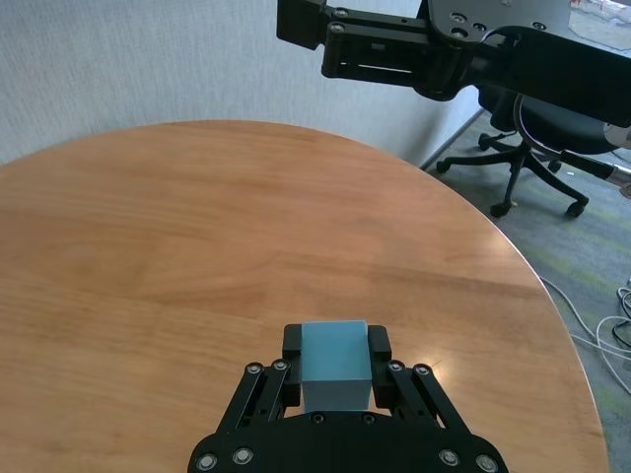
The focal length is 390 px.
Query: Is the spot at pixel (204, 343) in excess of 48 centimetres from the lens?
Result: no
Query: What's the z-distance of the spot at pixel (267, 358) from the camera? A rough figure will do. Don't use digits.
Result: twenty-seven centimetres
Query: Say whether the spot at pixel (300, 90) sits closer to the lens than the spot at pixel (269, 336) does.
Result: no
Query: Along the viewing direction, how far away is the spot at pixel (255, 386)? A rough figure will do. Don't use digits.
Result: fourteen centimetres
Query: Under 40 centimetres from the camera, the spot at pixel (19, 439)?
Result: yes
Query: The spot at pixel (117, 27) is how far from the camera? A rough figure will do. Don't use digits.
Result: forty-five centimetres
